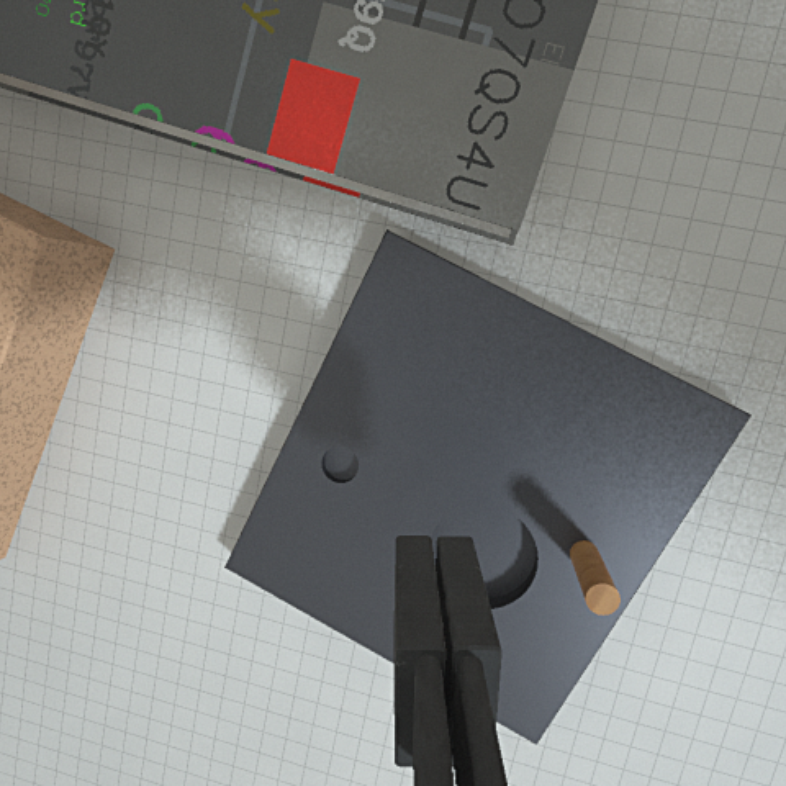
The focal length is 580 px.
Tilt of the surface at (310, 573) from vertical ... 90 deg
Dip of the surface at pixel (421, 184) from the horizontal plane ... 0 deg
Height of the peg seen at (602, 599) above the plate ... 3 cm
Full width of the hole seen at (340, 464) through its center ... 1 cm
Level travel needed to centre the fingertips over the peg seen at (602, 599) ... 4 cm
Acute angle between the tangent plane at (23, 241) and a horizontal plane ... 1 deg
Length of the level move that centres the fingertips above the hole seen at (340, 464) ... 4 cm
